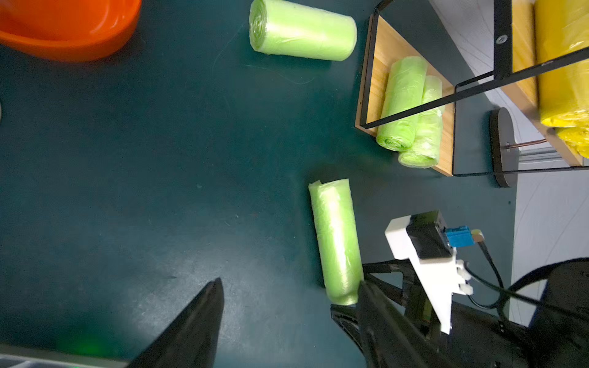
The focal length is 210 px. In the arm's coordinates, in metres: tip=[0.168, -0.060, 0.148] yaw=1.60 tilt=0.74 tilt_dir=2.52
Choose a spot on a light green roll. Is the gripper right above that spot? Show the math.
Light green roll: at (335, 237)
Spot straight below the gripper: (226, 240)
Offset right in the image ≈ 0.111 m
Offset up in the image ≈ 0.001 m
Image right, in the arm's axes = (cos(yaw), sin(yaw)) = (cos(1.60), sin(1.60)) = (-0.029, 1.000)
Image up, in the arm's axes = (-sin(yaw), cos(yaw)) = (-1.000, -0.029)
Move = offset right × image right + offset up × image up = 0.111 × (-0.029, 1.000) + 0.001 × (-1.000, -0.029) = (-0.004, 0.111) m
New position = tip + move = (0.168, -0.060) + (-0.004, 0.111) = (0.164, 0.051) m
Length of the move = √((-0.004)² + 0.111²) = 0.111 m
Lined up (within 0.02 m)? 0.111 ≥ 0.02, so no
